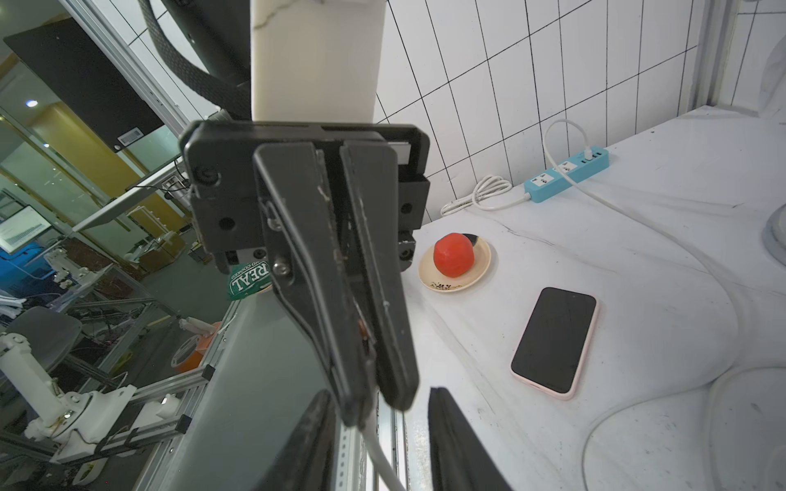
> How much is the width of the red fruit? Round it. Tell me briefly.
8 centimetres
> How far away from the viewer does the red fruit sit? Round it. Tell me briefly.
Maybe 54 centimetres.
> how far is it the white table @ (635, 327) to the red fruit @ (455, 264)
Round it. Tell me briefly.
I get 27 centimetres.
